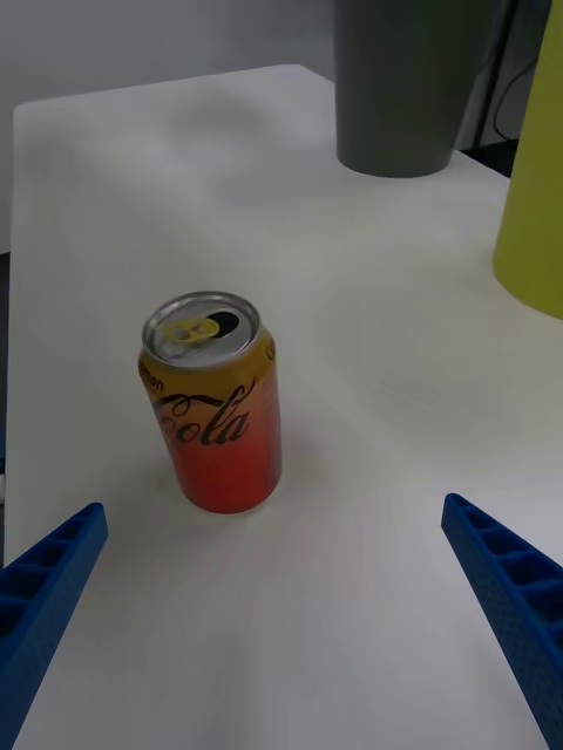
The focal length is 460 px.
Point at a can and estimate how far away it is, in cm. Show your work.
Location: (214, 404)
Opposite edges: (158, 423), (277, 380)
Span in pixels = sqrt((277 - 158)**2 + (423 - 380)**2) = 127 px
True span ~ 6.0 cm
Distance from the camera = focal length * true span / span in pixels = 460 * 6.0 / 127 = 21.7 cm
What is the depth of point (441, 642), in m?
0.224
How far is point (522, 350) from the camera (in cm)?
36.8
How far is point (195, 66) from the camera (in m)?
1.629
